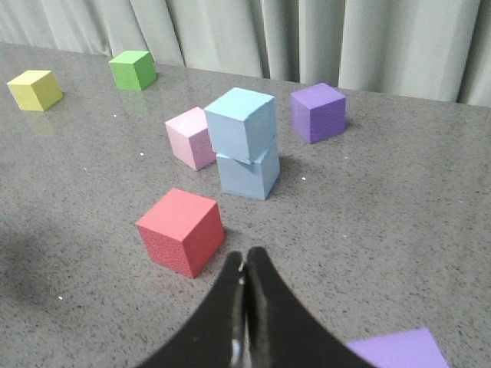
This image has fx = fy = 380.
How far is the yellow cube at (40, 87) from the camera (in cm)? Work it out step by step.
True size ≈ 8.8 cm
Edge pixels: (16, 101), (55, 79)
Size in pixels = √((55 − 16)² + (101 − 79)²) = 45 px
Distance from the camera = focal length × true size ÷ size in pixels = 380 × 8.8 ÷ 45 = 74.3 cm
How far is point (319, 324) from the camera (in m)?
0.074
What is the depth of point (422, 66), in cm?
61.4
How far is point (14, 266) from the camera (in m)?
0.446
